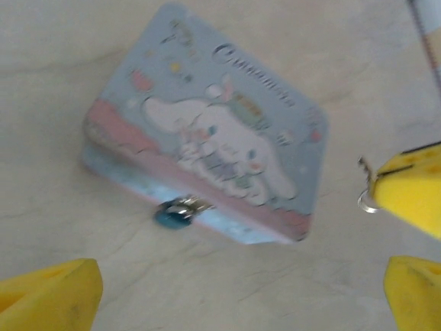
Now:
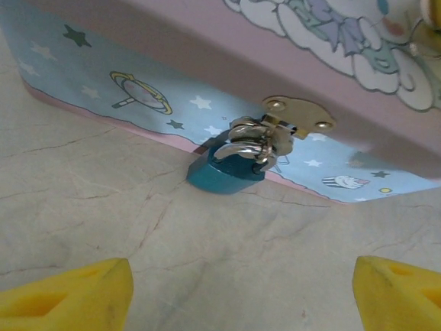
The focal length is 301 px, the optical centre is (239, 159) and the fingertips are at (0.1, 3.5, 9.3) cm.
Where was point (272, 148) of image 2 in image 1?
[193, 210]
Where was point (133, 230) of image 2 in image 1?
[118, 239]
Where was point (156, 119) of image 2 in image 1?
[141, 189]
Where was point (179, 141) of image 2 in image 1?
[151, 198]
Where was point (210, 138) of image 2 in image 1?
[166, 201]
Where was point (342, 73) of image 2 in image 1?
[216, 189]
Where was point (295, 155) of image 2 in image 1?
[205, 215]
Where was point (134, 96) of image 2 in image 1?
[133, 179]
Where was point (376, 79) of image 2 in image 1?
[235, 191]
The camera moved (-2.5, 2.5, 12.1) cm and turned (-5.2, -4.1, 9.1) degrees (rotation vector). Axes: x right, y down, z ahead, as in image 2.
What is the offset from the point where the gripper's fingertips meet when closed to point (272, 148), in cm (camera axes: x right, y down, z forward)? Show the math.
Same point in image 1: (193, 210)
Lens distortion: small
Corrected for the turn = (193, 210) rotated by (5.2, 4.1, -9.1) degrees = (221, 187)
Parallax in x = 221 - 272 = -51 px
Pixels from centre = 221 - 239 = -18 px
Depth = (focal length * move right - pixels from centre * move ahead) / parallax = (301 * (-2.5) - (-18) * 12.1) / (-51) = (-752.5 - (-217.8)) / (-51) = -534.7 / (-51) = 10.5 cm
Right of the camera = (x - centre x) * depth / focal length = (272 - 239) * 10.5 / 301 = 1.2 cm
Down from the camera = (y - centre y) * depth / focal length = (148 - 159) * 10.5 / 301 = -0.4 cm
Offset = (right, down, depth) - fingertips = (1.2, -0.4, 10.5) - (0.1, 3.5, 9.3) = (1.1, -3.9, 1.2) cm
If I closed now, would that point be between the fingertips? no
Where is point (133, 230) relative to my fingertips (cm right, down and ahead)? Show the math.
Same point in image 1: (118, 239)
Lens distortion: small
Corrected for the turn = (118, 239) rotated by (5.2, 4.1, -9.1) degrees = (156, 224)
Parallax in x = 156 - 133 = 23 px
Pixels from centre = 156 - 239 = -83 px
Depth = (focal length * move right - pixels from centre * move ahead) / parallax = (301 * (-2.5) - (-83) * 12.1) / 23 = (-752.5 - (-1004.3)) / 23 = 251.8 / 23 = 10.9 cm
Right of the camera = (x - centre x) * depth / focal length = (133 - 239) * 10.9 / 301 = -3.8 cm
Down from the camera = (y - centre y) * depth / focal length = (230 - 159) * 10.9 / 301 = 2.6 cm
Offset = (right, down, depth) - fingertips = (-3.8, 2.6, 10.9) - (0.1, 3.5, 9.3) = (-3.9, -0.9, 1.6) cm
If I closed now, would that point be between the fingertips? no
